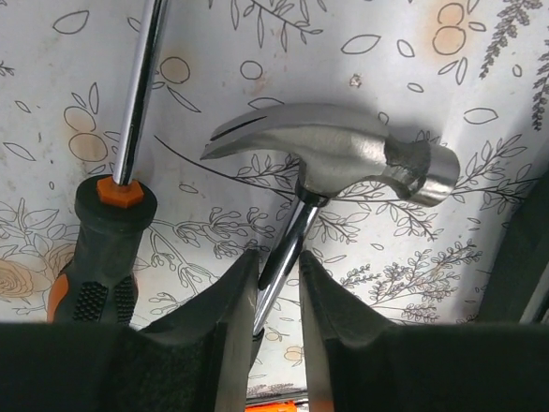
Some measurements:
From this vantage point, how far off is the hammer at (335, 154)? No need to be exact. Spell it out.
Four inches

Which object, pixel (247, 121) or pixel (415, 287), has more distance to the camera?
Pixel (415, 287)

From where the camera stands, is pixel (31, 142) or pixel (402, 320) closer?
Pixel (31, 142)

Say the depth of pixel (236, 130). No need to be exact. Spell it out.
Four inches

Say the depth of pixel (548, 3). No need to be exact. Spell it out.
Four inches

Please tell me the depth of pixel (91, 94) as seen from the camera. No need to be exact. Spell it out.
Four inches

